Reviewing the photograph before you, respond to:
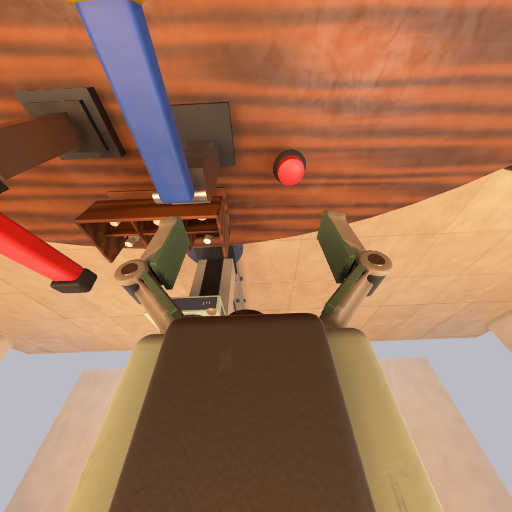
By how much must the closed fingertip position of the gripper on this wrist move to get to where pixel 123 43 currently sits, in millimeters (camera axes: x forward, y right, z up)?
(16, -105, 151)

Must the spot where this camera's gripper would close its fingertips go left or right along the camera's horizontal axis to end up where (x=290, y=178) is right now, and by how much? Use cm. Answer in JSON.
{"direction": "right", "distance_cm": 7.1}

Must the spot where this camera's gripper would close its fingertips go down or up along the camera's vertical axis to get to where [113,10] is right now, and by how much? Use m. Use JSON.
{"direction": "up", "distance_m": 0.163}

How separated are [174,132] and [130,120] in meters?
0.040

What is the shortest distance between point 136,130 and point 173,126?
0.121ft

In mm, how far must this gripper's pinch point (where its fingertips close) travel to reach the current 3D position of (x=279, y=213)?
414

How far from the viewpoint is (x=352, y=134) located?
0.396 metres

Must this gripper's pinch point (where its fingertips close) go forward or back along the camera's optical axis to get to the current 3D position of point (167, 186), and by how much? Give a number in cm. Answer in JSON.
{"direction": "forward", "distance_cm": 10.0}

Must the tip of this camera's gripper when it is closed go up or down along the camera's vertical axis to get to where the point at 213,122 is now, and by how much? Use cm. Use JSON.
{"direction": "up", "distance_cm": 23.6}

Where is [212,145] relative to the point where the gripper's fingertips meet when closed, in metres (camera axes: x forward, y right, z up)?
(0.216, -0.080, 0.188)

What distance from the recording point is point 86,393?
156.89 inches

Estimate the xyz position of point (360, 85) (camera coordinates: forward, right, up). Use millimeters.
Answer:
(341, 192, 314)

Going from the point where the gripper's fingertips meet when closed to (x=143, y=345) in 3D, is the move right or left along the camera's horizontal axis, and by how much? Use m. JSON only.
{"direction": "left", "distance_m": 0.030}

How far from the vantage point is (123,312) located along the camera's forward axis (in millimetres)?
2488

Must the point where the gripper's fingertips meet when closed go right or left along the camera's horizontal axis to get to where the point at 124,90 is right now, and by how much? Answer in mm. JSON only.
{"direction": "left", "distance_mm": 118}

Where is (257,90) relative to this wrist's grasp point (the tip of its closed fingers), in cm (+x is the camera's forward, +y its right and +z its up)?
(20.8, 0.5, 28.5)

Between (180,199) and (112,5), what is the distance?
0.156 m

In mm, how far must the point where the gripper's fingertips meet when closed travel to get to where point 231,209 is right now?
403

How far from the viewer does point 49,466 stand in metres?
3.252

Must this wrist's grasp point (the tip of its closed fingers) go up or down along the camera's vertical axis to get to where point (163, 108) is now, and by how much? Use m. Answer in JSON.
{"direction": "up", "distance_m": 0.124}
